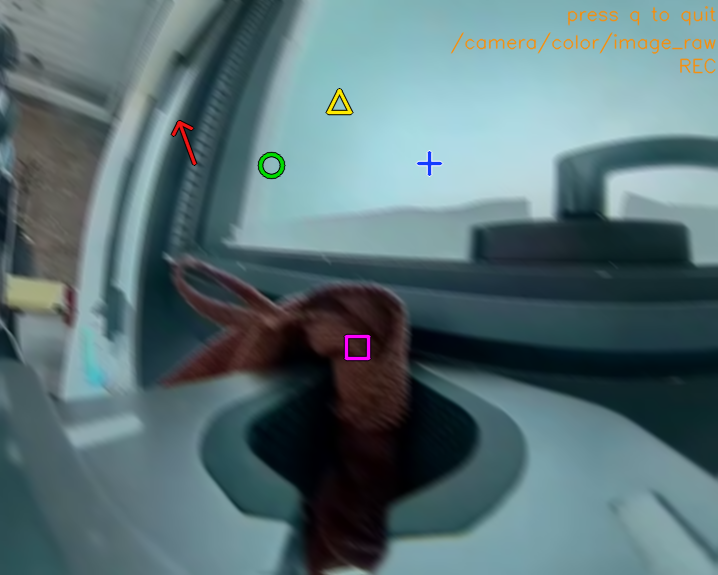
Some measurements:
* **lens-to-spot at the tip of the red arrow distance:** 27cm
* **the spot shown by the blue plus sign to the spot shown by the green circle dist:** 23cm
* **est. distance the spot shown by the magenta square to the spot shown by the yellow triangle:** 27cm
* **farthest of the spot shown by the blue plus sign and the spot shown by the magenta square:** The spot shown by the blue plus sign
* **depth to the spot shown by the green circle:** 30cm
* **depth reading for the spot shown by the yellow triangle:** 23cm
